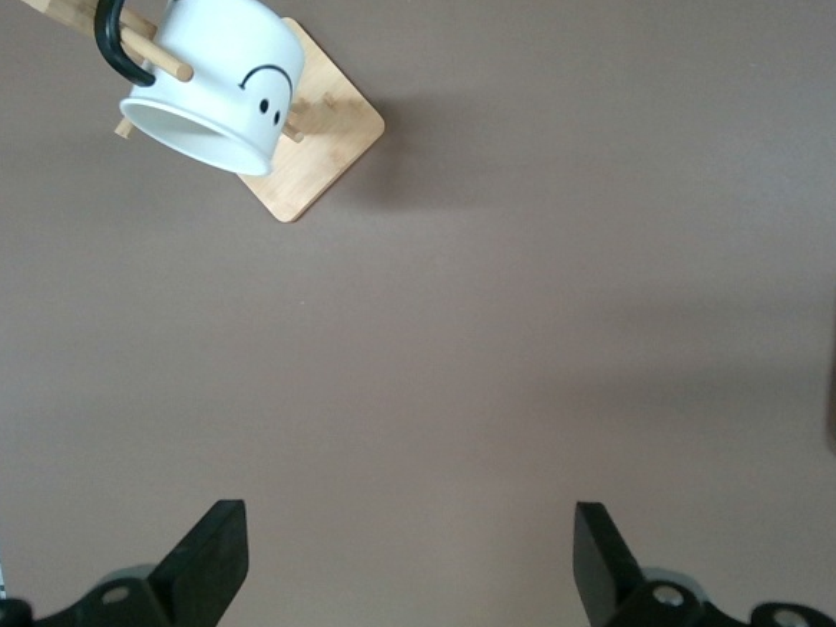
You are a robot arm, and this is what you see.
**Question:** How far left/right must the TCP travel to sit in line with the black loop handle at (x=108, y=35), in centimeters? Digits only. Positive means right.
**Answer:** -17.0

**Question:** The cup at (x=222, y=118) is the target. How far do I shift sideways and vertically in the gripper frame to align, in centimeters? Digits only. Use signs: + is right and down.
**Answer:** -12.1, -16.7

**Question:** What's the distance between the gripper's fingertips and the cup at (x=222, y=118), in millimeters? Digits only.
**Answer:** 271

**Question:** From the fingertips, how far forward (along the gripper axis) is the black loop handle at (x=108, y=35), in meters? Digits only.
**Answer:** 0.148

